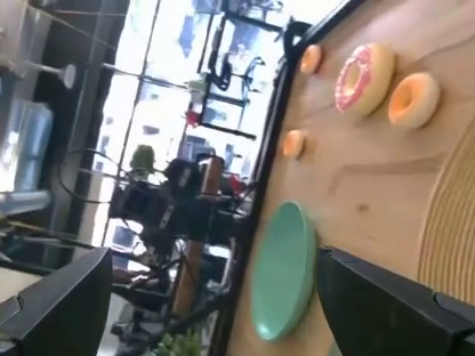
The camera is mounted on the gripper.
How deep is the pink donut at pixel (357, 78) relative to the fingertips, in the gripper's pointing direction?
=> It's 34.7 cm.
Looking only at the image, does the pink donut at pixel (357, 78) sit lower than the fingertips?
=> No.
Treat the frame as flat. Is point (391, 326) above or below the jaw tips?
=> Point (391, 326) appears below the jaw tips in the frame.
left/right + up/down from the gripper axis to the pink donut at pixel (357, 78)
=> It's 18.3 cm right and 4.1 cm up.
